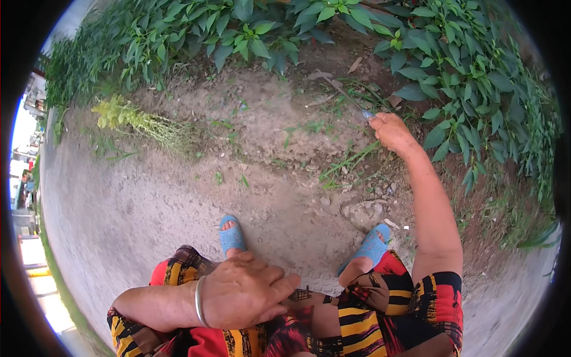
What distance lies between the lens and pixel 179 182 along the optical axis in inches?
25.57

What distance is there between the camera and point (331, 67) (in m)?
0.51

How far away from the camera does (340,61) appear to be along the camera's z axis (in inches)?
20.04

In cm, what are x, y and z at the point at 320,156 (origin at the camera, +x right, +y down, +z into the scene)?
(9.1, -6.8, 53.2)

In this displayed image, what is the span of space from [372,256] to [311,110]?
48.0cm

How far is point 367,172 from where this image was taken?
528 mm

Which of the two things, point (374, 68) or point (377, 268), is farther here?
point (374, 68)

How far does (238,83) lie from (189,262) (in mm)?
502

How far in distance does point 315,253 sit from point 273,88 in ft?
1.80

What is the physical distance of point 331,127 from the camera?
46.6cm

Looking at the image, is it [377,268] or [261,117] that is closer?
[377,268]

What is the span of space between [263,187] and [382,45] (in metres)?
0.54

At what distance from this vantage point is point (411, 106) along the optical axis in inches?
18.19

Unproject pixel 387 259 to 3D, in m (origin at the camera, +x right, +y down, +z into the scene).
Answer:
(0.209, 0.169, 0.323)

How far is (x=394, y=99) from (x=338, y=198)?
361 mm

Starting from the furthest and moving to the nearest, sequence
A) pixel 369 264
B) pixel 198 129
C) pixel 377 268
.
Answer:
pixel 198 129 > pixel 369 264 > pixel 377 268

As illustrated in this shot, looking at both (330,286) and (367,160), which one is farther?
(330,286)

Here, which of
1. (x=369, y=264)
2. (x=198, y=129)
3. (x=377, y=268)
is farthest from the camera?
(x=198, y=129)

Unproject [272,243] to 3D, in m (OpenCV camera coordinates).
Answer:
(-0.058, 0.220, 0.609)

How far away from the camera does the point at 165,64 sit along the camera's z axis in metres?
0.30

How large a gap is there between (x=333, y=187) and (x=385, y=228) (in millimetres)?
233

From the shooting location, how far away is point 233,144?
574 mm

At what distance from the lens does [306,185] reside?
0.57 meters
